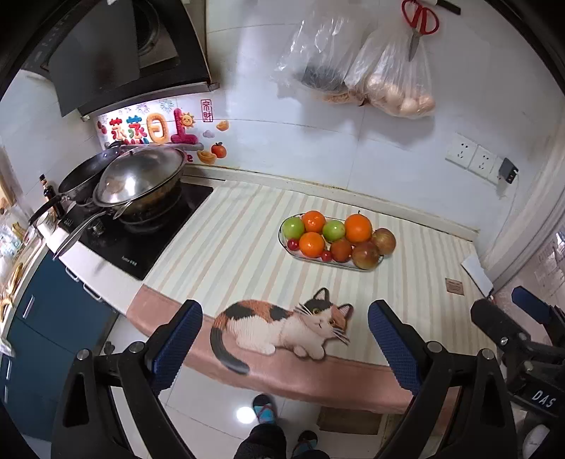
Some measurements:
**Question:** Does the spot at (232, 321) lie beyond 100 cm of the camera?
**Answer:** nope

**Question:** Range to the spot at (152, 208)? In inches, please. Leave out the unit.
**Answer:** 20.9

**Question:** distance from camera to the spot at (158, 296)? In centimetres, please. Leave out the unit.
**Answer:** 44.4

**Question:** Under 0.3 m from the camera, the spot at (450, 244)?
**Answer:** nope

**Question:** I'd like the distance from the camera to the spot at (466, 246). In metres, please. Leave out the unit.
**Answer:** 0.582

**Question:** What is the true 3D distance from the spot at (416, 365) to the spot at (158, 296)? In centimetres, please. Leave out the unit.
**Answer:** 52.5

